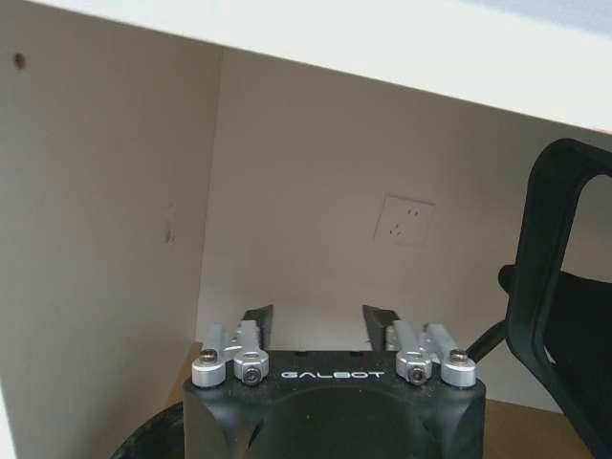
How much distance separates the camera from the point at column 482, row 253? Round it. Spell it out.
sixty-five centimetres
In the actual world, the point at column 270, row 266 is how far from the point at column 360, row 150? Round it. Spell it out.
twenty-five centimetres
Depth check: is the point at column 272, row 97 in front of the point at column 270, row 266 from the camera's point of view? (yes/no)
yes
